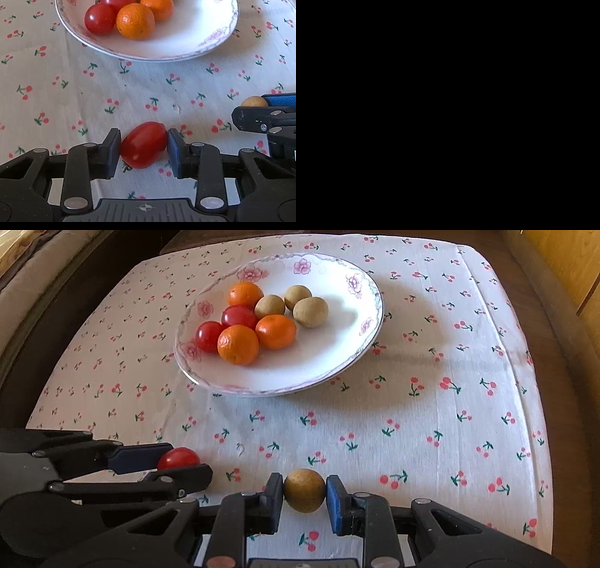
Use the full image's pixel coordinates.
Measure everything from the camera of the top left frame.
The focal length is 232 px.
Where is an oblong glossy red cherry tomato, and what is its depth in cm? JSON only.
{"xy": [142, 144], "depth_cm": 14.3}
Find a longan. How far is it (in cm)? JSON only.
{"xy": [254, 102], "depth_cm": 16.8}
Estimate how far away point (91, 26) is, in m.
0.20
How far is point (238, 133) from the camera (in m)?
0.19
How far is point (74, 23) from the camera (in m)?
0.20
